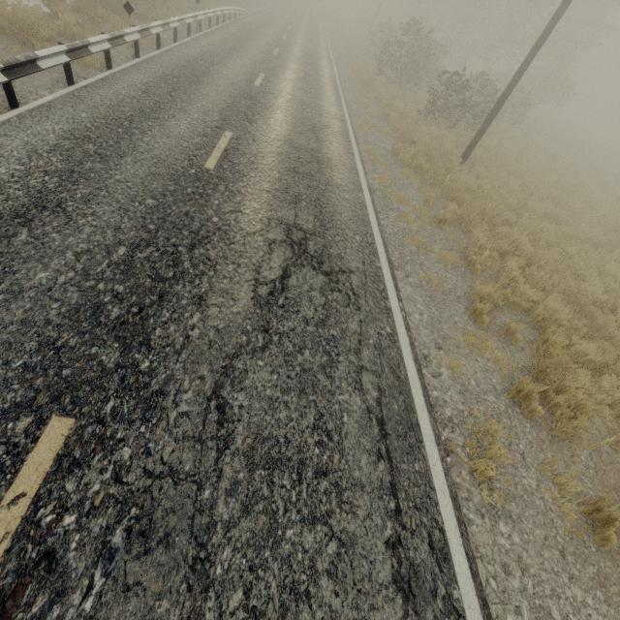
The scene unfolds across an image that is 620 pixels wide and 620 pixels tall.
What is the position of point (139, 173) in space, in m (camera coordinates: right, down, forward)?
(-2.98, -2.37, 5.39)

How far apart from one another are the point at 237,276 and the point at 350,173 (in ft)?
18.3

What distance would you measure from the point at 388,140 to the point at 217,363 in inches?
487

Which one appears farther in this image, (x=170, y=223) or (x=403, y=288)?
(x=403, y=288)

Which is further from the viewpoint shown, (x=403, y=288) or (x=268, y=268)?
(x=403, y=288)

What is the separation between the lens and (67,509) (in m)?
2.24

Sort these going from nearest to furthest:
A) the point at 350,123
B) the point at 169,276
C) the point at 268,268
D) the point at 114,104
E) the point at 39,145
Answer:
the point at 169,276 < the point at 268,268 < the point at 39,145 < the point at 114,104 < the point at 350,123

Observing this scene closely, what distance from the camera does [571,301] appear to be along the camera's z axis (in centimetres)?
712

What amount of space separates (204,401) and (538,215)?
12247 mm

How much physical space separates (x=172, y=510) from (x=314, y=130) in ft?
34.4

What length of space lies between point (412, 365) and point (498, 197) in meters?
9.75

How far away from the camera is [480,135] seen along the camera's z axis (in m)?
12.0

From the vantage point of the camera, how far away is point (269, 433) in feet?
9.98

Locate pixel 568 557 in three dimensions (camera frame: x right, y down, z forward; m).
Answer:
(2.76, 2.64, 3.31)

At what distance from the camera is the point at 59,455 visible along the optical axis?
2.44m

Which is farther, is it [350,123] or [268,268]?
[350,123]

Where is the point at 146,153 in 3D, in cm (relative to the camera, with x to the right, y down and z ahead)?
(-312, -299, 593)

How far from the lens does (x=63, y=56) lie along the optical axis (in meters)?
6.67

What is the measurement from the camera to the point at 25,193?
4.34 meters

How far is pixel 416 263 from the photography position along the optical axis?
21.4 ft

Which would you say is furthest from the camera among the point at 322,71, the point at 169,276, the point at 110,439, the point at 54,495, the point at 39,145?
the point at 322,71

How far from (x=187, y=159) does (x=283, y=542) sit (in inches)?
257

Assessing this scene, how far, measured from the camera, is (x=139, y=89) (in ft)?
26.6
